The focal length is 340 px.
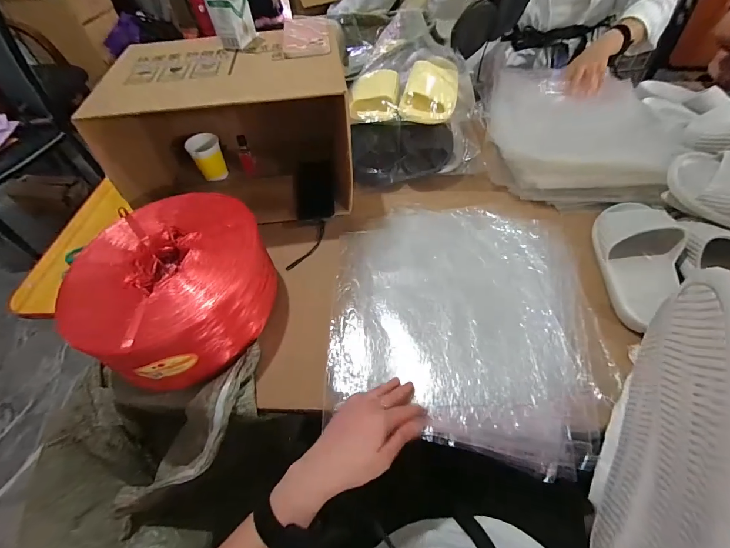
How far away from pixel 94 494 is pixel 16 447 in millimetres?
808

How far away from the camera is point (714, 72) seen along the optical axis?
3.995 feet

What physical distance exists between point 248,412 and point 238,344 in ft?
0.321

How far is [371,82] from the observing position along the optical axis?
74.1cm

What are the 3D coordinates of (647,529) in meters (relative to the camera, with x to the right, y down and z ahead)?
(0.225, 0.203, 0.273)

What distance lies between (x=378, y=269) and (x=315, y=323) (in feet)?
0.473

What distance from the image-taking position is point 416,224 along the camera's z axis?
2.201ft

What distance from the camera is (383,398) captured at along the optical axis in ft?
1.381

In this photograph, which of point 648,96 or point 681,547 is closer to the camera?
point 681,547

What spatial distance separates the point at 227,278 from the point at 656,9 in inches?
48.74

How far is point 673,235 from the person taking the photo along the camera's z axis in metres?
0.552

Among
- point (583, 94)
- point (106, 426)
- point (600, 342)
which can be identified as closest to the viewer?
point (600, 342)

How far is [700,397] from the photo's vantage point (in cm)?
23.3

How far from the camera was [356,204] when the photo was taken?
721 millimetres

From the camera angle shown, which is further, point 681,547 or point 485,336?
point 485,336

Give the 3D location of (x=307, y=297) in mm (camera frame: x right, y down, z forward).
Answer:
(-97, 39, 572)

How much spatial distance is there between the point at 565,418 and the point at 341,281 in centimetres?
37.4

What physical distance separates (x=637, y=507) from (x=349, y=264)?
0.464m

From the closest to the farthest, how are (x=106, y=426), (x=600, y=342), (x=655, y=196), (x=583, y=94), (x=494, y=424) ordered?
(x=494, y=424) → (x=600, y=342) → (x=106, y=426) → (x=655, y=196) → (x=583, y=94)

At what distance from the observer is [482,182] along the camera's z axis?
760mm

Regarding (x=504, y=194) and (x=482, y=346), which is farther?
(x=504, y=194)

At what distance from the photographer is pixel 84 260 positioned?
1.639 ft

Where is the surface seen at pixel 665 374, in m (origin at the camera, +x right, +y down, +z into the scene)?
(0.248, 0.083, 0.283)
